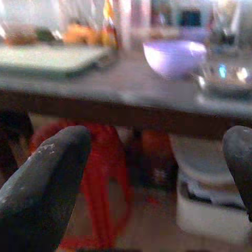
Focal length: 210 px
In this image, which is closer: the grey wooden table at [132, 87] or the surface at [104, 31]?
The grey wooden table at [132, 87]
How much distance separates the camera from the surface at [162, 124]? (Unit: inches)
14.7 in
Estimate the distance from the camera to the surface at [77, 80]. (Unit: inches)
18.7 in
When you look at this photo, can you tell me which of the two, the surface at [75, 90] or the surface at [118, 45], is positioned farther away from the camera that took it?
The surface at [118, 45]
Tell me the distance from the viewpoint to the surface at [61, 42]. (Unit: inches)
29.5 in
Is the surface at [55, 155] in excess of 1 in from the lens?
Yes
